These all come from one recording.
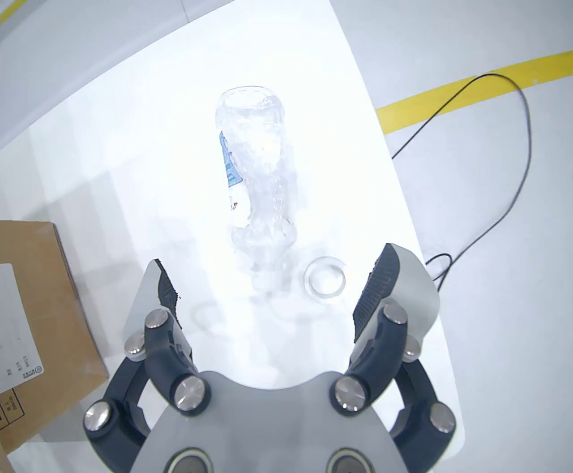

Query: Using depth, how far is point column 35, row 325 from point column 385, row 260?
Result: 354 mm
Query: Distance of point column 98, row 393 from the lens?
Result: 300 mm
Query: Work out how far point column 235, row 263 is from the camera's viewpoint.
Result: 249 mm
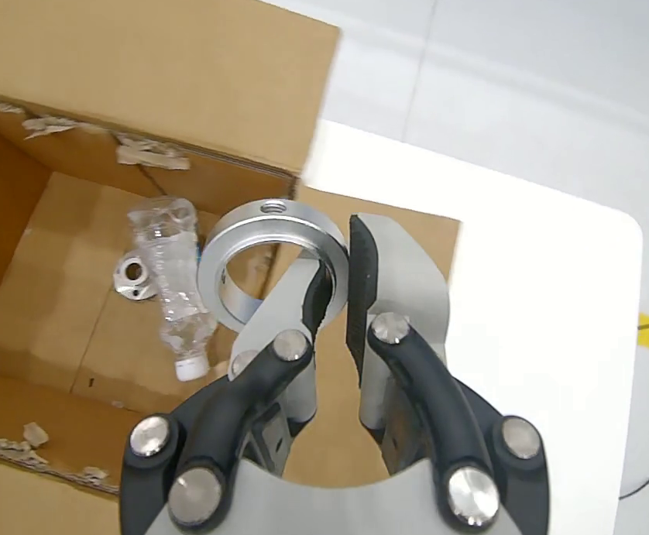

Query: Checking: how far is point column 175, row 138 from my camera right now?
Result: 279 mm
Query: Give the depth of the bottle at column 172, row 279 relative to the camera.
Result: 379 mm
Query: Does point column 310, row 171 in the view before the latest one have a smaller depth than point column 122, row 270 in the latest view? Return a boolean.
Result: true
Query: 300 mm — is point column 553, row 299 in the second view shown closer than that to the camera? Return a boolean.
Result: false
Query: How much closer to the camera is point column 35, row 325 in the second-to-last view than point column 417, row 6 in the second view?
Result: 992 mm
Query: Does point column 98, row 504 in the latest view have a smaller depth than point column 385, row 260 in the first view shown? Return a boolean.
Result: false
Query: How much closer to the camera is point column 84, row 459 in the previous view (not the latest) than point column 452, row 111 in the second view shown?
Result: 833 mm
